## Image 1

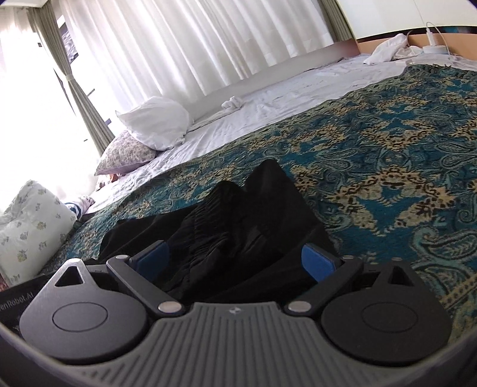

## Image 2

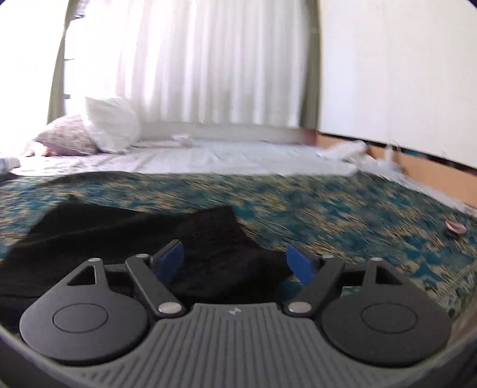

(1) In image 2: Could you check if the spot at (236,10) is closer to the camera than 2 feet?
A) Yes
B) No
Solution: B
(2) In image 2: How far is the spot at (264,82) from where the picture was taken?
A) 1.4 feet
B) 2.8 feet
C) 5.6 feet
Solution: C
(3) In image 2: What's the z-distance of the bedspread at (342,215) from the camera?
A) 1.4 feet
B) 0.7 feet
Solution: A
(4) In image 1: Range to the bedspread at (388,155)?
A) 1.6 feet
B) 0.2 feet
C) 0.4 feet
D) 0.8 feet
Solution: D
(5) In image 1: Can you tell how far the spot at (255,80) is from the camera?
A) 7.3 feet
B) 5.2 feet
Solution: B
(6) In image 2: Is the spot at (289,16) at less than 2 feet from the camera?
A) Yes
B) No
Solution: B
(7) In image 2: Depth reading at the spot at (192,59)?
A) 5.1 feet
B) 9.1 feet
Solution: A
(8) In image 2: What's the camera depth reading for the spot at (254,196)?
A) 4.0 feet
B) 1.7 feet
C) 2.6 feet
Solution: B
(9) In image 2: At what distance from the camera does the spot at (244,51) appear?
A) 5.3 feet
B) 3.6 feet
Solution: A
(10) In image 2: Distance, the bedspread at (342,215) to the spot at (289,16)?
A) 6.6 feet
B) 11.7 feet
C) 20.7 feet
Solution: A
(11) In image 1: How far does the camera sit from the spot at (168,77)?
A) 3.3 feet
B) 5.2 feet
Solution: B
